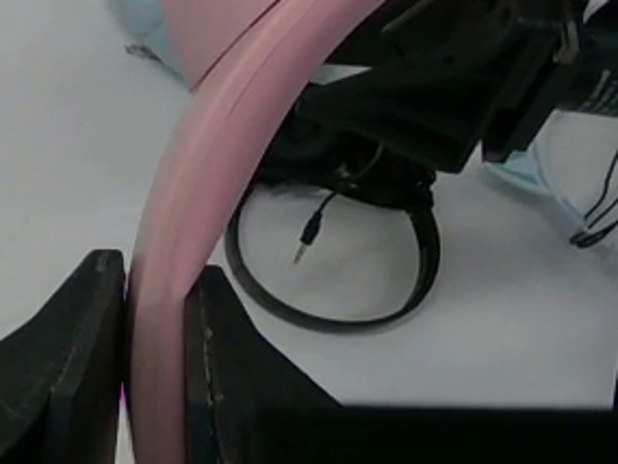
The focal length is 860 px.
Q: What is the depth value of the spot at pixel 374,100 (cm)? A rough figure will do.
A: 38
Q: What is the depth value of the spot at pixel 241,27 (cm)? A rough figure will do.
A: 12
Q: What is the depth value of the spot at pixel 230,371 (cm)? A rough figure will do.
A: 9
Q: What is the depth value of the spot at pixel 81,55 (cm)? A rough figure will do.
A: 62
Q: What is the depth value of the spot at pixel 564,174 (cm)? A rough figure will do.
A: 69
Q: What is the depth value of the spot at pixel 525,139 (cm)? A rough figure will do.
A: 38
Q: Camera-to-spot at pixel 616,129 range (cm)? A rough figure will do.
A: 73
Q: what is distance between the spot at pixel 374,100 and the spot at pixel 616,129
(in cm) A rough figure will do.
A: 41
